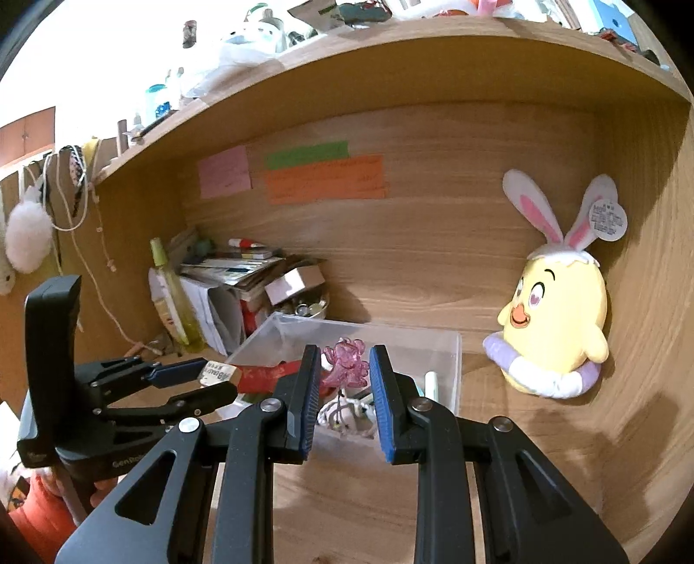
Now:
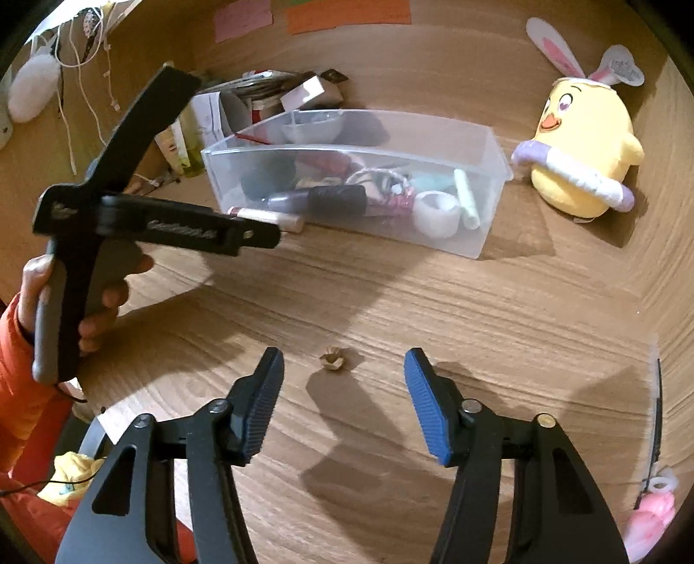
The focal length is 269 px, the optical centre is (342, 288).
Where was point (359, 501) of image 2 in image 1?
out of view
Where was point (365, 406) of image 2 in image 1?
out of view
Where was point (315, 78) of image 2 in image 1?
[296, 271]
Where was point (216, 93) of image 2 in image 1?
[204, 289]
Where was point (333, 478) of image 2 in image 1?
out of view
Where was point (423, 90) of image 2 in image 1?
[400, 271]
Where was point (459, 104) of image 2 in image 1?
[436, 282]
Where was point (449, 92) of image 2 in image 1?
[426, 271]
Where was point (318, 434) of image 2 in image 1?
out of view
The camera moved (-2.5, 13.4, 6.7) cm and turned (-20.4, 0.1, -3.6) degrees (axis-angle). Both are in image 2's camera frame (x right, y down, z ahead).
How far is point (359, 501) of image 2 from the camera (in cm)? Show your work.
Same point in image 1: out of view, so can't triangulate
Estimated depth ≈ 8.9 cm
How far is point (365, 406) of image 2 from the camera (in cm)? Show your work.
Same point in image 1: out of view, so can't triangulate
Estimated depth ≈ 12.2 cm
